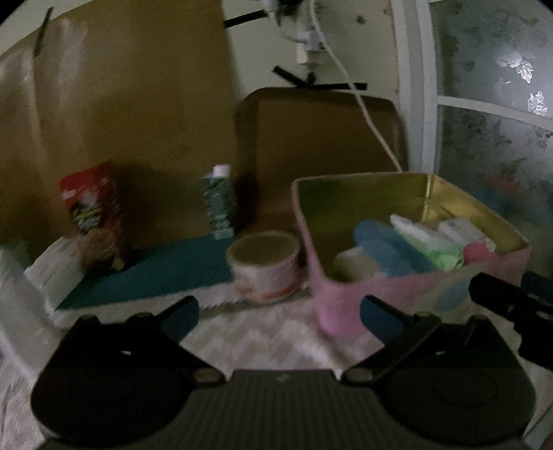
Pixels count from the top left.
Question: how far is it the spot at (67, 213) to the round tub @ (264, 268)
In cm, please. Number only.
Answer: 45.6

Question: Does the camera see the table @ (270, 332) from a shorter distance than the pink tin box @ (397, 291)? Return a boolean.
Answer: false

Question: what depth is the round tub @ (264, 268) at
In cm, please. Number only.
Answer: 28.8

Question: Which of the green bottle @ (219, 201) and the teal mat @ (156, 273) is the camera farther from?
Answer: green bottle

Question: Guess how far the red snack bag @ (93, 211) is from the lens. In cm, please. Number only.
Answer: 34.2

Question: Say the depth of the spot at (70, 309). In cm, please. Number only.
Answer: 29.0

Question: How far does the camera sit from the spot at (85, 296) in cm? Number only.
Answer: 32.1

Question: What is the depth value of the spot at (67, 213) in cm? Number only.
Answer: 40.1

